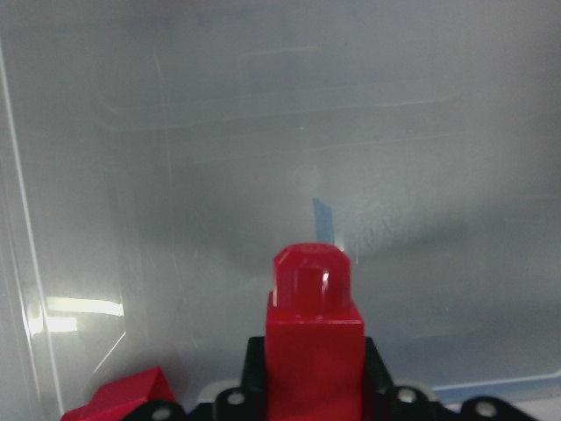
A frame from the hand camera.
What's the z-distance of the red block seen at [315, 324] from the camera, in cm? roughly 12.9 cm
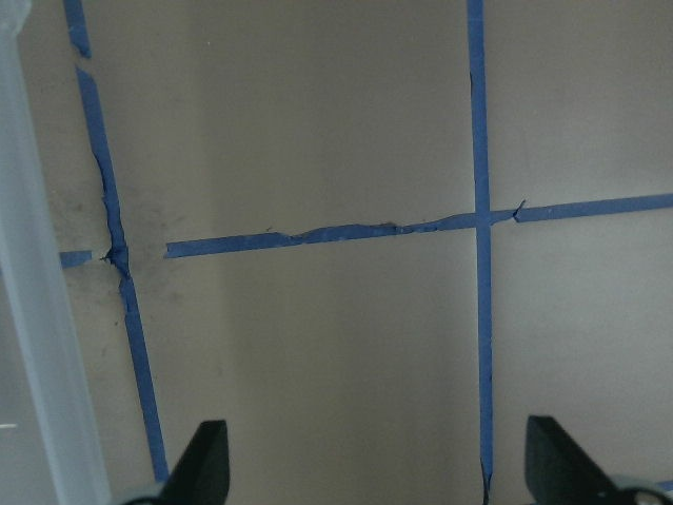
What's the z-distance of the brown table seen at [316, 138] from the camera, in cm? roughly 30.8 cm
